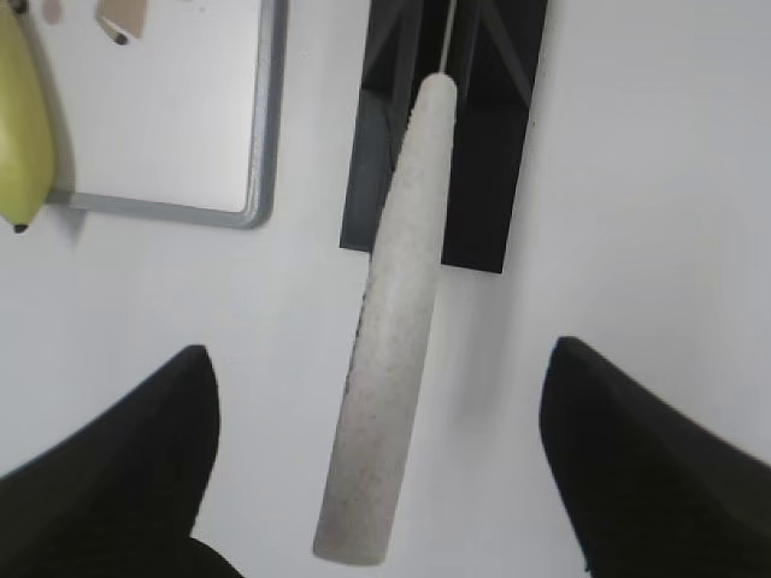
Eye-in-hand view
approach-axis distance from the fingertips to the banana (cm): 16.9
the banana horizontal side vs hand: left
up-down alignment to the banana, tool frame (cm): 0.8 up
